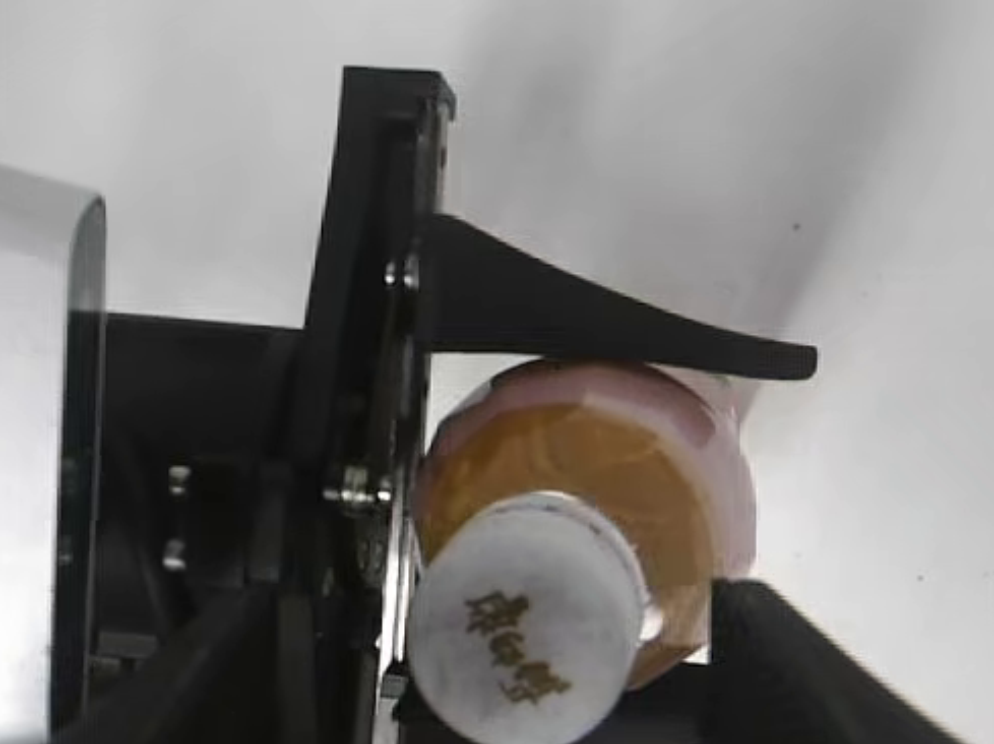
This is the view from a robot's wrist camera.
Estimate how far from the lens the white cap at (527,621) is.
12.2 centimeters
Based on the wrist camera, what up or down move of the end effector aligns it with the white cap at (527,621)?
0.4 centimeters up
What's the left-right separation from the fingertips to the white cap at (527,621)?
0.4 centimeters to the right
